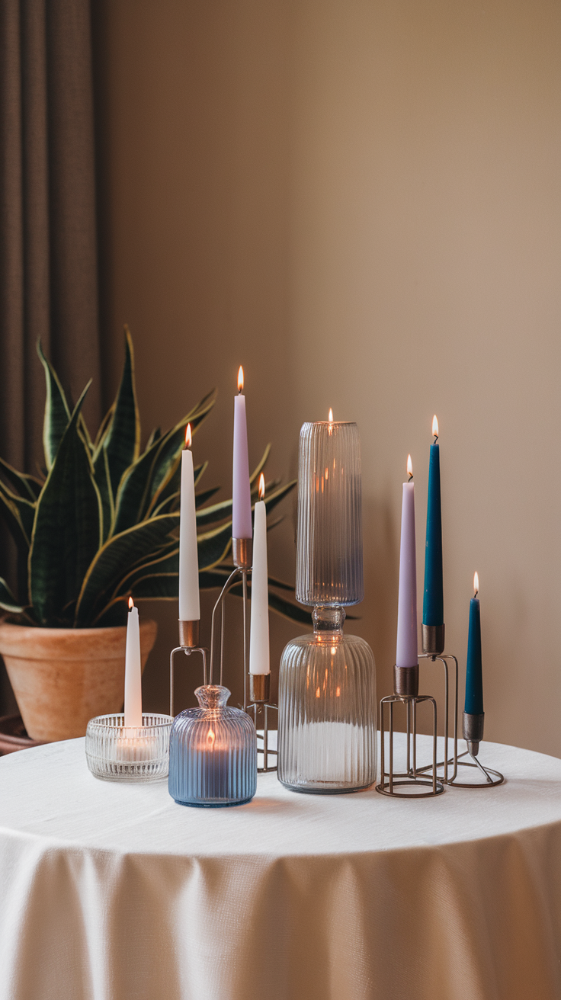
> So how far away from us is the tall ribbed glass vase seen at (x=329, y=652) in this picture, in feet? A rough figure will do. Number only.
5
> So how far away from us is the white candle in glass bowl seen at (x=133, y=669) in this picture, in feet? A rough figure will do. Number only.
5
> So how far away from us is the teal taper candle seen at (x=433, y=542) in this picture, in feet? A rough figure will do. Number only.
5
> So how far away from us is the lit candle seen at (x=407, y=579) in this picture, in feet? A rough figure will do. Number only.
5
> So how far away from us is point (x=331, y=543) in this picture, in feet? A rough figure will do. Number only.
5
